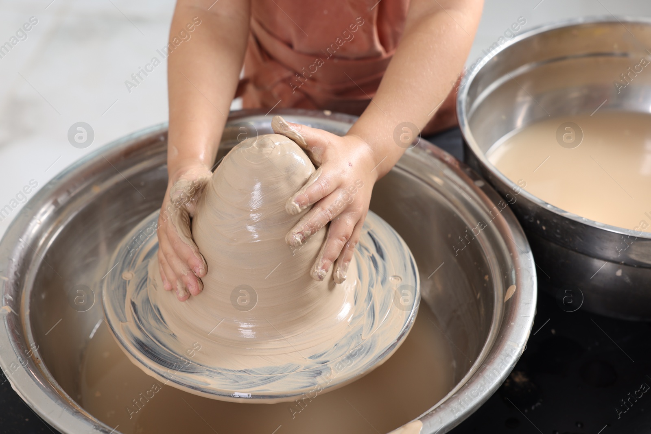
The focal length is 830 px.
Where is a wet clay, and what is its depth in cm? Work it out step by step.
Location: (258, 267)
Edge pixels: (256, 138), (258, 366)
Size in pixels = √((258 − 256)² + (366 − 138)²) = 228 px
Actual size ≈ 18.0 cm
Distance from the camera = focal length × actual size / size in pixels = 830 × 18.0 / 228 = 65.5 cm
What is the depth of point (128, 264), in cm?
72.9
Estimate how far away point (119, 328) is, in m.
0.670
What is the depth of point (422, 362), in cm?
77.1
